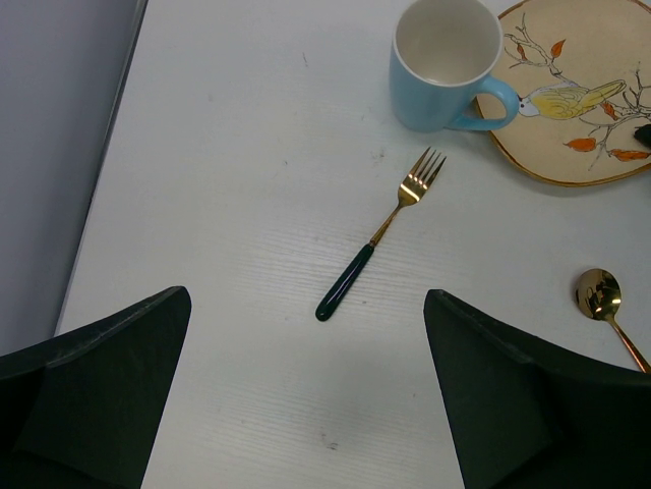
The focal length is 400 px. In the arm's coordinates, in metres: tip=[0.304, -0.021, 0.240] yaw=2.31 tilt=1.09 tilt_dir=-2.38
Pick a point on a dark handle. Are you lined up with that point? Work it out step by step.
Dark handle: at (349, 277)
Spot straight below the gripper: (330, 319)
Error right in the picture ≈ 0.018 m
Error up in the picture ≈ 0.038 m
Picture right, in the arm's axes = (cos(yaw), sin(yaw)) = (cos(2.31), sin(2.31)) = (-0.674, 0.739)
Picture up, in the arm's axes = (-sin(yaw), cos(yaw)) = (-0.739, -0.674)
Move = error right × picture right + error up × picture up = 0.018 × (-0.674, 0.739) + 0.038 × (-0.739, -0.674) = (-0.040, -0.012) m
New position = tip + move = (0.304, -0.021) + (-0.040, -0.012) = (0.264, -0.033) m
Length of the move = √((-0.040)² + (-0.012)²) = 0.042 m
Lined up (within 0.02 m)? 0.042 ≥ 0.02, so no
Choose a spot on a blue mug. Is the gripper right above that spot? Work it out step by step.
Blue mug: at (442, 61)
Spot straight below the gripper: (330, 319)
Error right in the picture ≈ 0.106 m
Error up in the picture ≈ 0.229 m
Picture right, in the arm's axes = (cos(yaw), sin(yaw)) = (cos(2.31), sin(2.31)) = (-0.674, 0.739)
Picture up, in the arm's axes = (-sin(yaw), cos(yaw)) = (-0.739, -0.674)
Move = error right × picture right + error up × picture up = 0.106 × (-0.674, 0.739) + 0.229 × (-0.739, -0.674) = (-0.241, -0.076) m
New position = tip + move = (0.304, -0.021) + (-0.241, -0.076) = (0.063, -0.097) m
Length of the move = √((-0.241)² + (-0.076)²) = 0.253 m
Lined up (within 0.02 m)? 0.253 ≥ 0.02, so no
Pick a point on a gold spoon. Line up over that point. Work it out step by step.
Gold spoon: at (602, 300)
Spot straight below the gripper: (330, 319)
Error right in the picture ≈ 0.235 m
Error up in the picture ≈ 0.014 m
Picture right, in the arm's axes = (cos(yaw), sin(yaw)) = (cos(2.31), sin(2.31)) = (-0.674, 0.739)
Picture up, in the arm's axes = (-sin(yaw), cos(yaw)) = (-0.739, -0.674)
Move = error right × picture right + error up × picture up = 0.235 × (-0.674, 0.739) + 0.014 × (-0.739, -0.674) = (-0.169, 0.164) m
New position = tip + move = (0.304, -0.021) + (-0.169, 0.164) = (0.135, 0.143) m
Length of the move = √((-0.169)² + 0.164²) = 0.235 m
Lined up before the move (within 0.02 m)? 0.235 ≥ 0.02, so no
